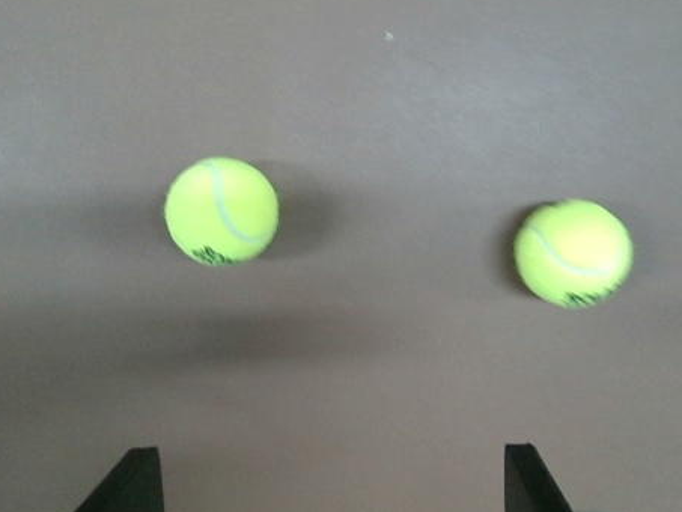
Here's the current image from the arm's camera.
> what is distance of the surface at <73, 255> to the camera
I'd say 41.4 cm.
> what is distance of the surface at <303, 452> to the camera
I'd say 42.9 cm.
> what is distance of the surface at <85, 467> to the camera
I'd say 44.1 cm.
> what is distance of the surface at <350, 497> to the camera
I'd say 43.3 cm.
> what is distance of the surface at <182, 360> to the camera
I'd say 42.3 cm.
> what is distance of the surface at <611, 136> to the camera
I'd say 37.9 cm.
